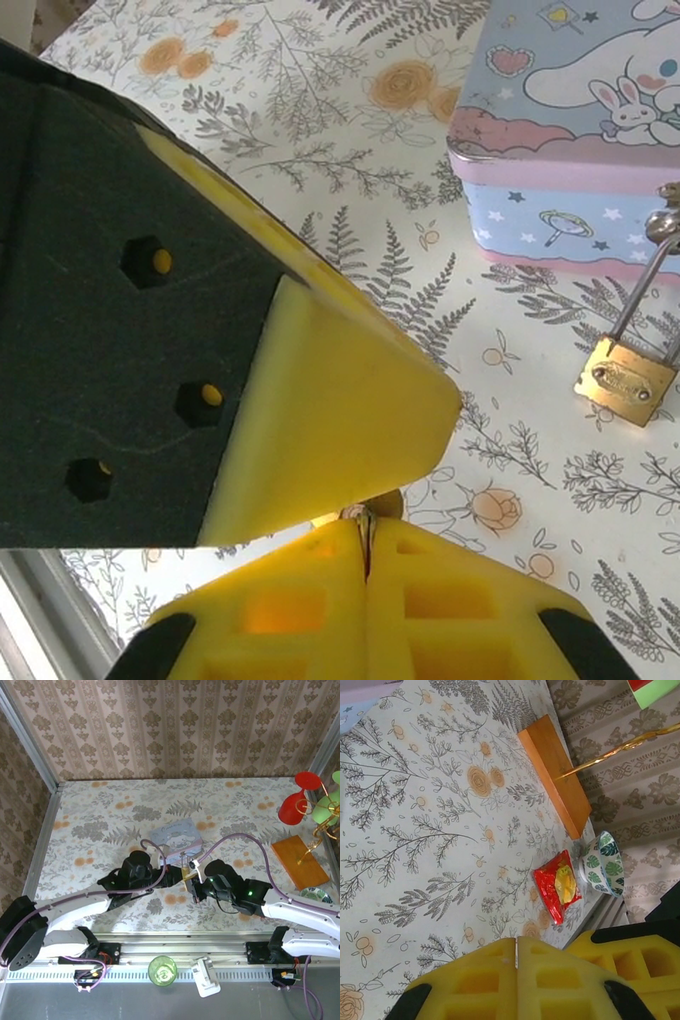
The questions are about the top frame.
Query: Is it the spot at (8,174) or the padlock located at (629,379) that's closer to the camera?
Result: the spot at (8,174)
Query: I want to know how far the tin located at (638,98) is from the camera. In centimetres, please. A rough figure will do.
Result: I'd say 19 centimetres.
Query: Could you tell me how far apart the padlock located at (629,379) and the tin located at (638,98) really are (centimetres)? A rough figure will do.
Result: About 10 centimetres.
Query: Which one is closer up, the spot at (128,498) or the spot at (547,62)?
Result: The spot at (128,498) is closest.
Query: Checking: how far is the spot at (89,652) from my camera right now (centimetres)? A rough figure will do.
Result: Approximately 25 centimetres.
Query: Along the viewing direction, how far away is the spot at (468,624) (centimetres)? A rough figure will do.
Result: Depth: 6 centimetres.
